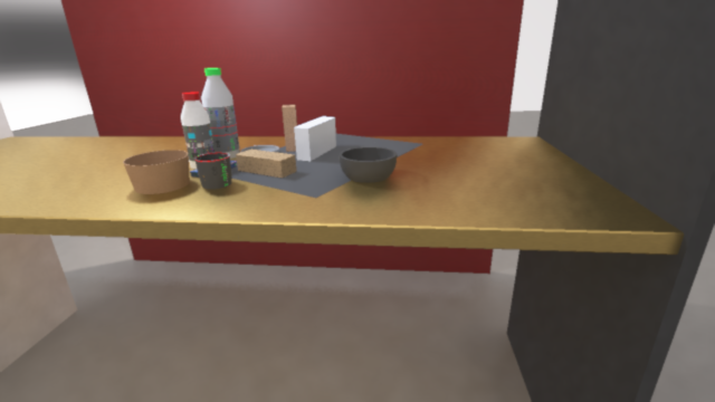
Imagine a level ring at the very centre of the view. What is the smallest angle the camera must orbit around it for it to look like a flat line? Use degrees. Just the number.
22

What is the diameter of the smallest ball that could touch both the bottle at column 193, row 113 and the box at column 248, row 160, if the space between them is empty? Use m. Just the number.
0.07

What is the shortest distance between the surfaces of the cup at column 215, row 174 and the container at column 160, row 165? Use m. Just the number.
0.02

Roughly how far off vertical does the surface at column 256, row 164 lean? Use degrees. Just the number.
0

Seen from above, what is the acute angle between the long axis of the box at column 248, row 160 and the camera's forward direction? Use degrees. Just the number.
61

